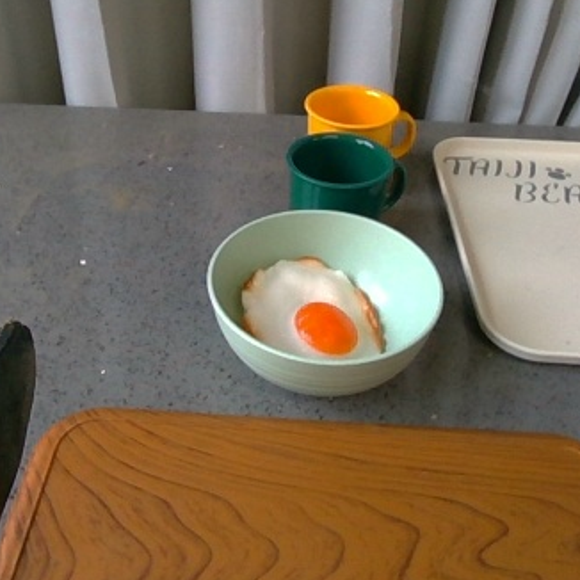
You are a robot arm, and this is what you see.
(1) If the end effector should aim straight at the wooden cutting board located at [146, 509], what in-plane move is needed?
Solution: 2.2 inches to the left, then 8.5 inches down.
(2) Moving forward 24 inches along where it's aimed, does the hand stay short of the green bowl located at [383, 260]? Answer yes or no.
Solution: No.
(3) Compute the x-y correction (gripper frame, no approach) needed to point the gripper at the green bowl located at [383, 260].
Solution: 2.9 inches to the right, then 7.3 inches down.
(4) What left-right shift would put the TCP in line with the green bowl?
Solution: 2.9 inches to the right.
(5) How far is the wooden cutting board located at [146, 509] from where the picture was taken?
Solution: Roughly 12.8 inches.
